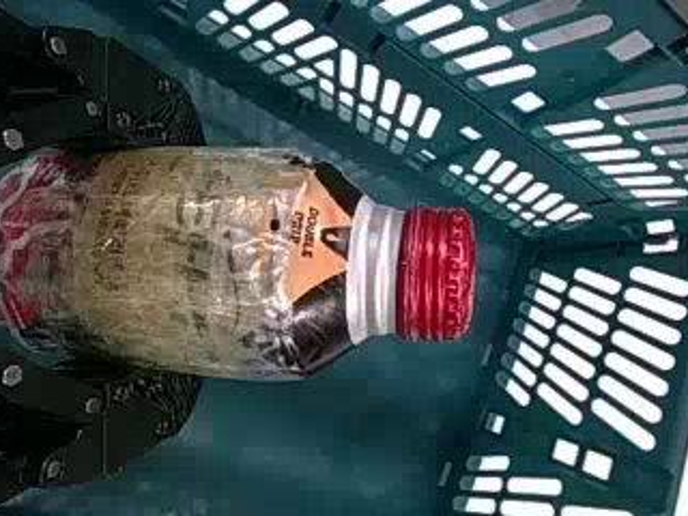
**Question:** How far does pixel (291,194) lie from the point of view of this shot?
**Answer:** ~4.9 inches

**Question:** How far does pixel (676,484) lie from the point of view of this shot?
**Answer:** ~7.8 inches

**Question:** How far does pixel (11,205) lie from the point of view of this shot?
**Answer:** ~6.0 inches

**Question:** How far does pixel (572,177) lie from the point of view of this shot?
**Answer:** ~10.0 inches

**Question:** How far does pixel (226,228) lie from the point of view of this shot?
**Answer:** ~4.9 inches

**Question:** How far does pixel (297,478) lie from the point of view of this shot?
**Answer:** ~12.1 inches

